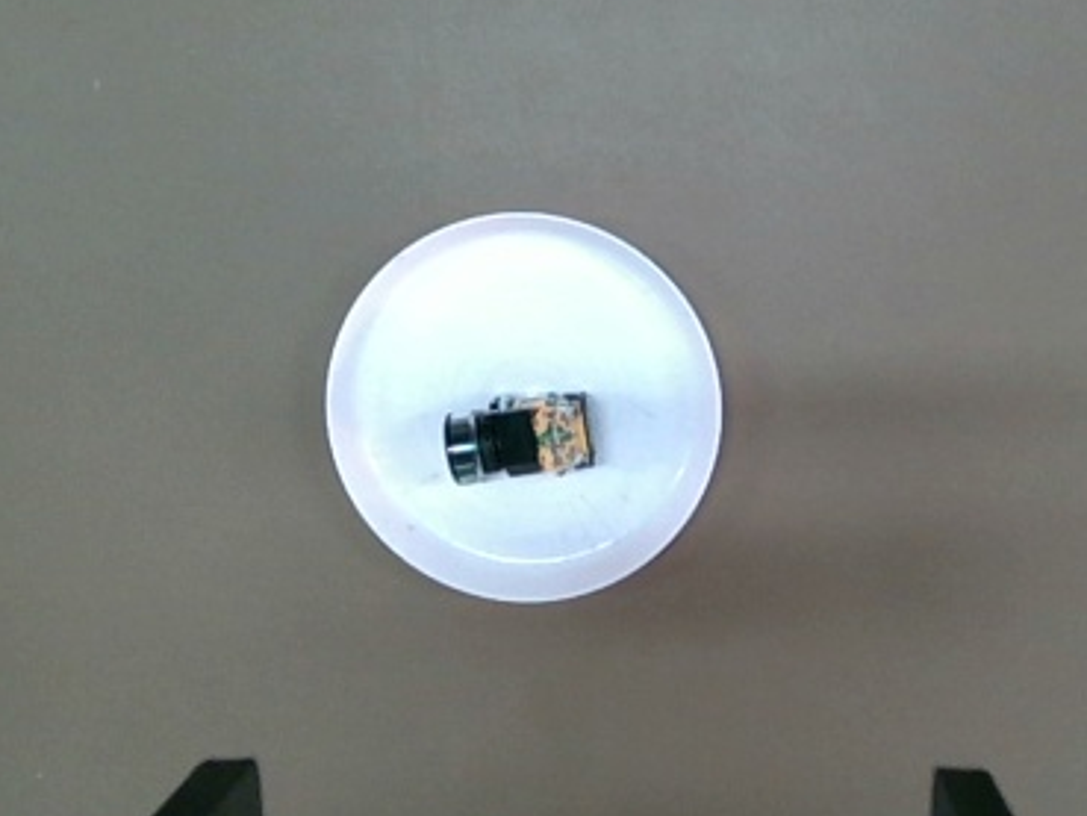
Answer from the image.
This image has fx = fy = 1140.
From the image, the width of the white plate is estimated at 185 millimetres.
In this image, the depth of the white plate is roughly 543 millimetres.
